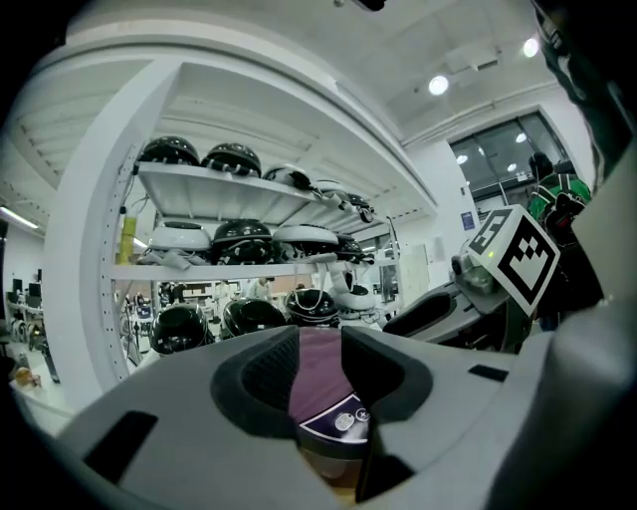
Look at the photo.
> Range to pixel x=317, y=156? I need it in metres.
1.594 metres
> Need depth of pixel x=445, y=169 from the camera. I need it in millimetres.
3176 millimetres
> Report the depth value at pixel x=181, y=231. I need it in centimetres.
46.3 centimetres
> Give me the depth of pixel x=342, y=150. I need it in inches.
55.4 inches
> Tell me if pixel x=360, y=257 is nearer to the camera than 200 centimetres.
yes
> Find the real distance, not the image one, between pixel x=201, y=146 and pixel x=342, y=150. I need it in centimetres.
158.7 centimetres
